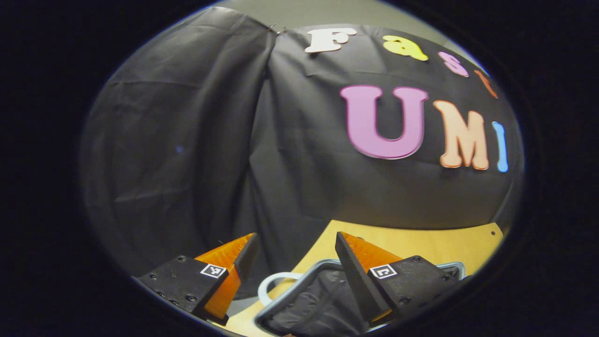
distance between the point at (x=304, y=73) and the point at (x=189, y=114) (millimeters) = 506
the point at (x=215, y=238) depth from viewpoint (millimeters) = 530
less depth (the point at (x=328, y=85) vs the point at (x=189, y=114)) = point at (x=189, y=114)
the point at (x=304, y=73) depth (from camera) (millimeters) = 525
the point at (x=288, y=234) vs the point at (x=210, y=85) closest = point at (x=210, y=85)
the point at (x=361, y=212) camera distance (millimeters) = 562
